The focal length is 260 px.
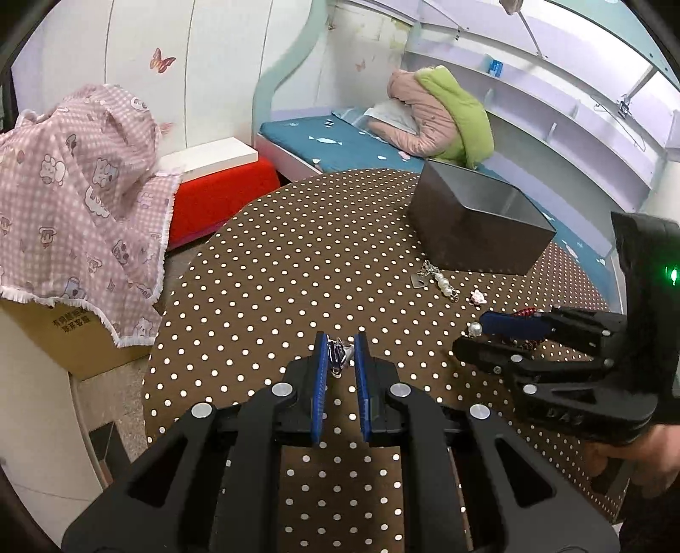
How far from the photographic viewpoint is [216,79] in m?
0.89

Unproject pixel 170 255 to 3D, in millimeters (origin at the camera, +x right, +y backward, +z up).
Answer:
(-800, -1040, 89)

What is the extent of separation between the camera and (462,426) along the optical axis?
6.5 centimetres

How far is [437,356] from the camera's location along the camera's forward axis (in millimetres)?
166

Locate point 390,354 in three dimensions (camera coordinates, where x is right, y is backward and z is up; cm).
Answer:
(3.3, -16.3, -5.2)

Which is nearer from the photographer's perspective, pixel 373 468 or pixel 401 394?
pixel 401 394

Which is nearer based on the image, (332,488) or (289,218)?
(332,488)

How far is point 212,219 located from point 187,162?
0.954 feet

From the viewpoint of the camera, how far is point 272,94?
3.698 ft

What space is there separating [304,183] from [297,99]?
134.2 centimetres

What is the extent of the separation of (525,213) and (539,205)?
4.864 ft

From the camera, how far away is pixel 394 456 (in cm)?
11.6

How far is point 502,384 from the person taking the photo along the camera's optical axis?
155mm

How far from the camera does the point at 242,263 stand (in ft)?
0.64

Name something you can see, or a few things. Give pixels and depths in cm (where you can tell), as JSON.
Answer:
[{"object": "brown dotted table", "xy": [264, 272], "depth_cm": 19.2}, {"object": "pink checked cloth", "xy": [81, 204]}, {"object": "red stool", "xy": [217, 196], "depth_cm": 101.0}]

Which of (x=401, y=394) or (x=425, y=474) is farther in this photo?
(x=401, y=394)

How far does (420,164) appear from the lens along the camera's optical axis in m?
1.18

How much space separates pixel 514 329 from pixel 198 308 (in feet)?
0.75
